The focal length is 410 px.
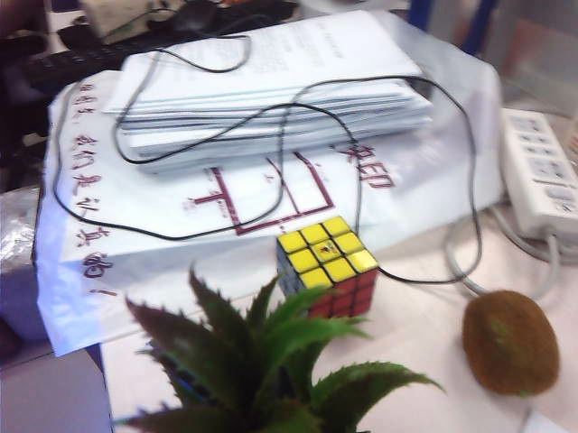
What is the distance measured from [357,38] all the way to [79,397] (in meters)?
0.884

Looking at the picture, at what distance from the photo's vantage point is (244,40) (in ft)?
1.688

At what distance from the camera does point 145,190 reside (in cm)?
38.3

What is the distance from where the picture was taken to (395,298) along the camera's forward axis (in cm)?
33.9

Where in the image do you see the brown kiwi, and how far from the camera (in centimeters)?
[510,343], 26.2 centimeters

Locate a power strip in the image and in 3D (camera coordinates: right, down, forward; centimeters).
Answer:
(546, 172), at (23.9, -4.0, 39.1)

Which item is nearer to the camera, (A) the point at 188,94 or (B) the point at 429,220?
(B) the point at 429,220

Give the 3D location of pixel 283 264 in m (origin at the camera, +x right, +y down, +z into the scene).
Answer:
(-0.008, 0.038, 0.311)

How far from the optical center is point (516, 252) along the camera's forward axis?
1.231 ft

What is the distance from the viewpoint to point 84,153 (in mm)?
417

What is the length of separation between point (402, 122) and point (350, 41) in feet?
0.493

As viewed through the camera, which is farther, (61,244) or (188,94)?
(188,94)

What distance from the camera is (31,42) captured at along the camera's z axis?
0.948m

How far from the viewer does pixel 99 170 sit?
1.311 feet

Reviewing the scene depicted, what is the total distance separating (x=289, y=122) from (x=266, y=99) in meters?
0.033

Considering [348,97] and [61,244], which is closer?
[61,244]

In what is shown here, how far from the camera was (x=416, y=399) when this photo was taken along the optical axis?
281 mm

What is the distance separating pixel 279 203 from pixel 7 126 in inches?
39.78

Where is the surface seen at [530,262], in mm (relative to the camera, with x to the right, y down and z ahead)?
(210, 42, 367)
